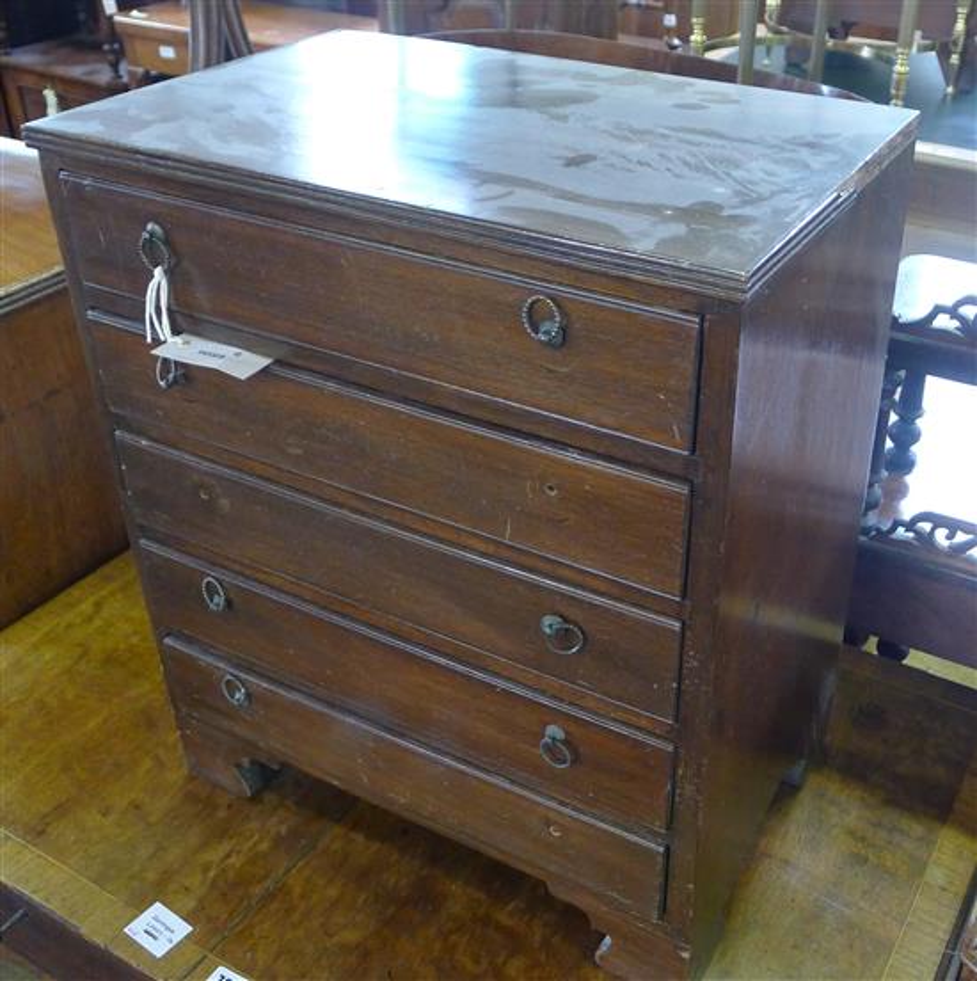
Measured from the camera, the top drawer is 4.1 ft away.
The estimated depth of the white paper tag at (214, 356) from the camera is 4.4 ft.
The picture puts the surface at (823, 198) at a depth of 4.0 ft.
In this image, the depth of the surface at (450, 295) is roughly 4.0 ft.
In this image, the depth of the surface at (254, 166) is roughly 4.2 ft.
